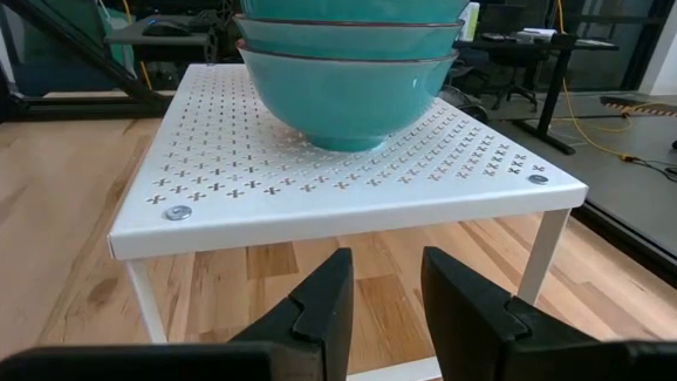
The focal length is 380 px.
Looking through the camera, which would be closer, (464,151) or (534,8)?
(464,151)

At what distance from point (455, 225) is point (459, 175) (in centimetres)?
21.5

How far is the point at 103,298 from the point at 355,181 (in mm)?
243

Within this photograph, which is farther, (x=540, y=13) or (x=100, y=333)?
(x=540, y=13)

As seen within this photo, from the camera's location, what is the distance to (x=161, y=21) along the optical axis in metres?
1.159

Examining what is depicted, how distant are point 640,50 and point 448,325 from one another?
193.90 inches

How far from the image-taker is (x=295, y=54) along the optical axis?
167 millimetres

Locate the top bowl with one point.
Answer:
(354, 0)

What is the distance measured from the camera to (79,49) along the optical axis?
24.44 inches

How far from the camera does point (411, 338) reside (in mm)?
271

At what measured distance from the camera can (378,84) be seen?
6.68 inches

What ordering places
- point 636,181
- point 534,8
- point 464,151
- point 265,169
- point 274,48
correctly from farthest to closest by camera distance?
point 534,8 > point 636,181 > point 464,151 > point 265,169 > point 274,48

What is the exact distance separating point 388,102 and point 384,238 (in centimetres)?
21.7

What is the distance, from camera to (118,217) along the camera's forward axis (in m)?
0.150

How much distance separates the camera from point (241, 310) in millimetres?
293

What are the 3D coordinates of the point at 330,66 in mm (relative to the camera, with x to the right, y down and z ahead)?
(-3, -53, 162)

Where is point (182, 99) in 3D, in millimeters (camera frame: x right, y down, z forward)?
(-124, -73, 306)

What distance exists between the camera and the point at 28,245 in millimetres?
356
